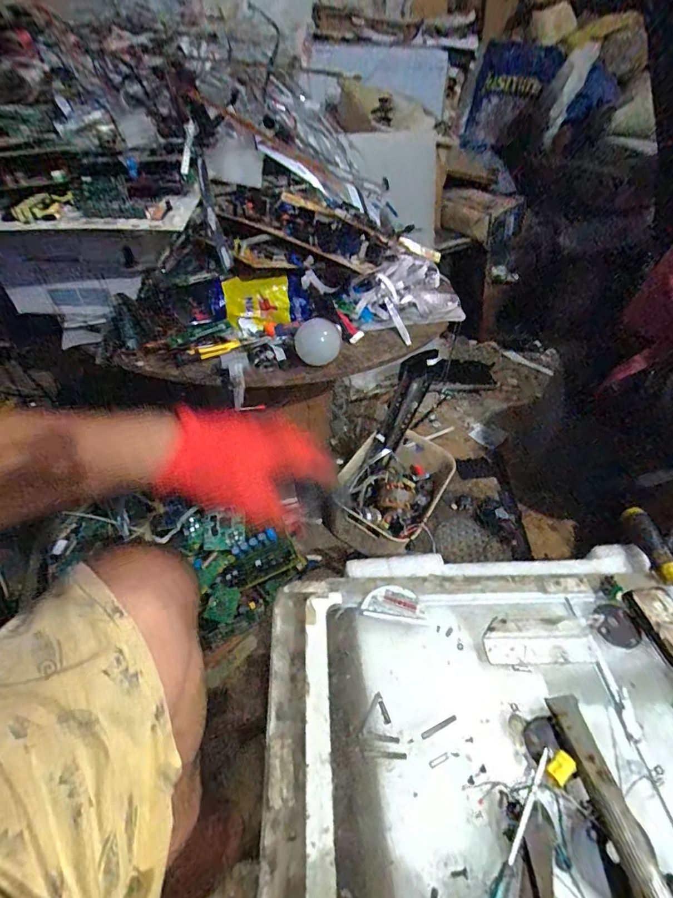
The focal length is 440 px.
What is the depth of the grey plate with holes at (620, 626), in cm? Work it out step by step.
Endpoints: (597, 605), (636, 647)
Real size: about 7.2 cm
Size in pixels = sqrt((636 - 597)^2 + (647 - 605)^2) = 57 px
Distance from the camera = focal length * real size / size in pixels = 440 * 7.2 / 57 = 55.6 cm
